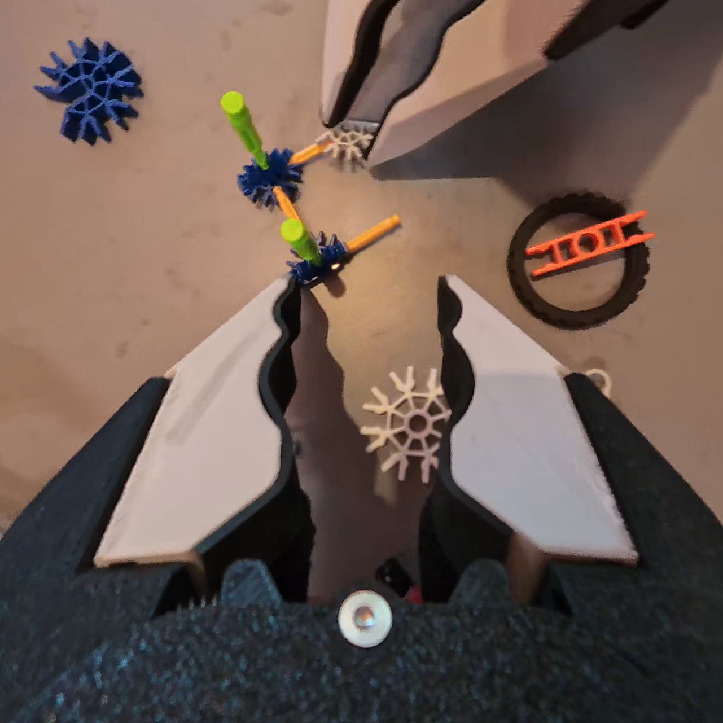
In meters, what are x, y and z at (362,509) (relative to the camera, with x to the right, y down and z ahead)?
(0.001, 0.049, 0.159)

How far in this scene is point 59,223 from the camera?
0.17 metres

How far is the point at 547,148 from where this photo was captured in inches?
6.02

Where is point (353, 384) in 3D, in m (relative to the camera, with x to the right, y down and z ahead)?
(-0.002, 0.007, 0.159)

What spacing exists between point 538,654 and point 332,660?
2.2 centimetres

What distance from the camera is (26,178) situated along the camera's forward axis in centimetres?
17.0

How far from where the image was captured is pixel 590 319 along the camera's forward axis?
0.14m

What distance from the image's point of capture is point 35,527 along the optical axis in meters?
0.07

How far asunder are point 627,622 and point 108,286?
0.579 feet

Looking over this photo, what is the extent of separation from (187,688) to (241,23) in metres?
0.20

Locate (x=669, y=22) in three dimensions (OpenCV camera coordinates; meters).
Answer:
(0.110, -0.121, 0.149)

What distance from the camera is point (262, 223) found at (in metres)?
0.16

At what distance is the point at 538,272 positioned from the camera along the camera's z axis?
0.15 metres

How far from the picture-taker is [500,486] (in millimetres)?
72

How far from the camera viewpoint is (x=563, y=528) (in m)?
0.07

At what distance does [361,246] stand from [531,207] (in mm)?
61

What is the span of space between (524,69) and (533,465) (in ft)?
0.32

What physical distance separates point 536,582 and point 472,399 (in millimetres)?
33
